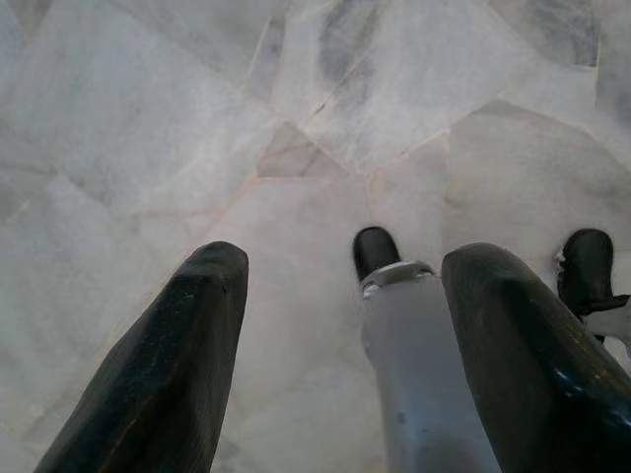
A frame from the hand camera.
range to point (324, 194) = 623 millimetres
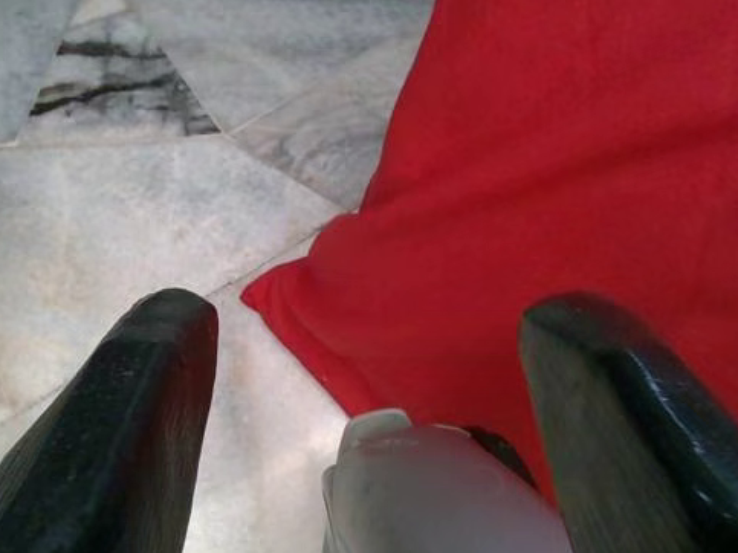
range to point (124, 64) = 643 millimetres
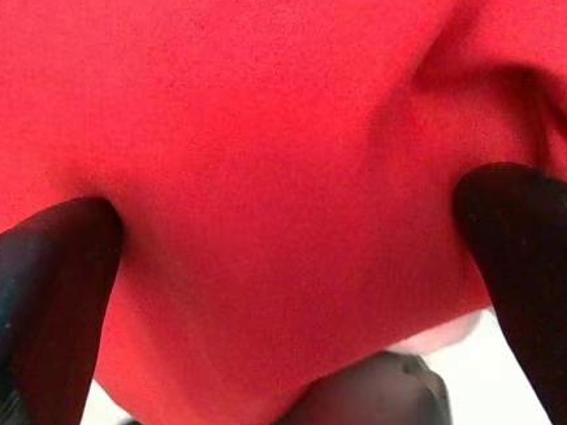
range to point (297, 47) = 78 millimetres
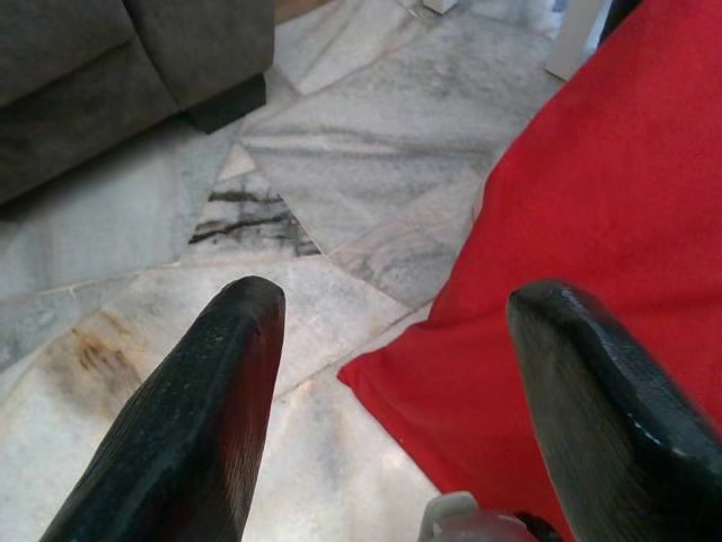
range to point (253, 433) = 76 millimetres
